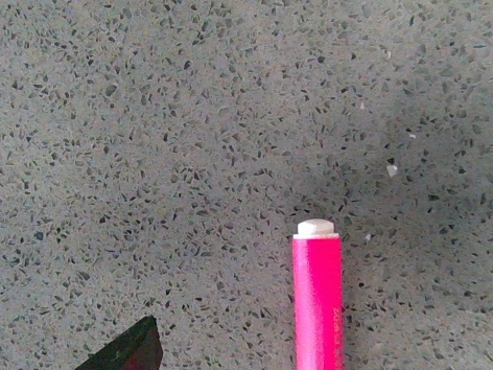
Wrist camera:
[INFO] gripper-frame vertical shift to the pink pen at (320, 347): 3 cm down.
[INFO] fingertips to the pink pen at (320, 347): 4 cm.
